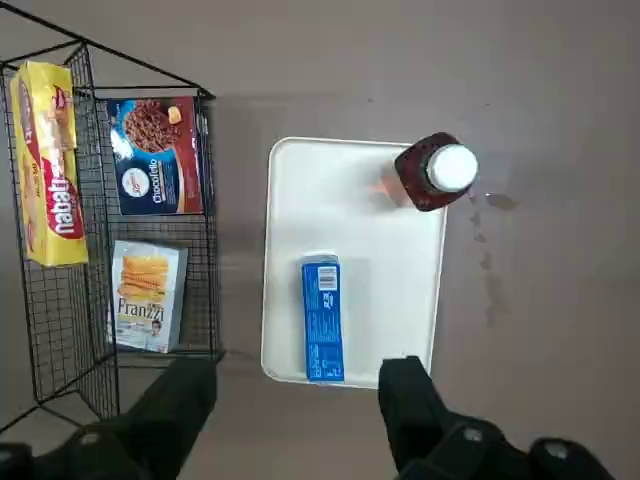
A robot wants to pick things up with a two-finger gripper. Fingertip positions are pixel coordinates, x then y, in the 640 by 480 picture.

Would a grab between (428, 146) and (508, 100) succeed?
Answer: No

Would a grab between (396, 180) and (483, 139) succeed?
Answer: Yes

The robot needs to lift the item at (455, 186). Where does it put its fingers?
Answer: [[424, 125], [457, 214]]

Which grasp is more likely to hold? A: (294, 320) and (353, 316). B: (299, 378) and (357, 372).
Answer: A

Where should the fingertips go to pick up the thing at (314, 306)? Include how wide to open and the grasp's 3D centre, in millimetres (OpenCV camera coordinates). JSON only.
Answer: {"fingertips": [[300, 318], [347, 316]], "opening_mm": 71, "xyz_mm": [1, 109, 576]}

